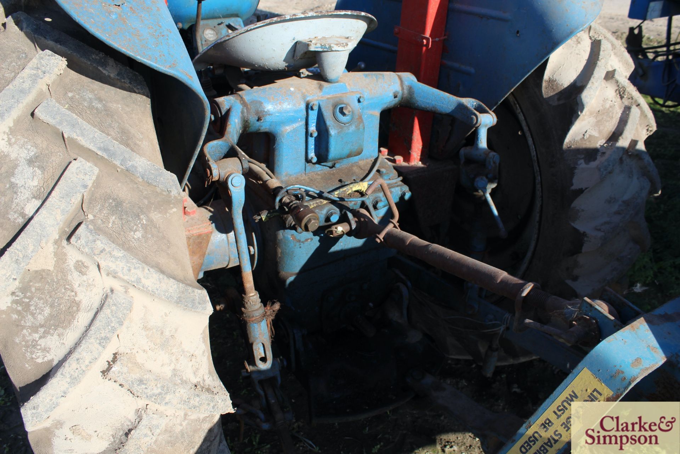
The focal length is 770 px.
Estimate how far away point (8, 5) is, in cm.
145.2
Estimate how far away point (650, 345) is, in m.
1.327
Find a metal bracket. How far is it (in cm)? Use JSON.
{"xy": [311, 129], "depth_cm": 181.8}
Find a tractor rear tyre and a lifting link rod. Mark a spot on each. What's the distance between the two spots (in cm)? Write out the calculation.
Tractor rear tyre: pixel (566, 179), depth: about 193.8 cm
Lifting link rod: pixel (466, 269), depth: about 152.8 cm
Difference across the image: about 38.0 cm
Depth difference = 193.8 - 152.8 = 41.0 cm
Distance = sqrt(difference across the image^2 + depth difference^2) = sqrt(38.0^2 + 41.0^2) = 55.9 cm
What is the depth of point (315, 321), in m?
2.018
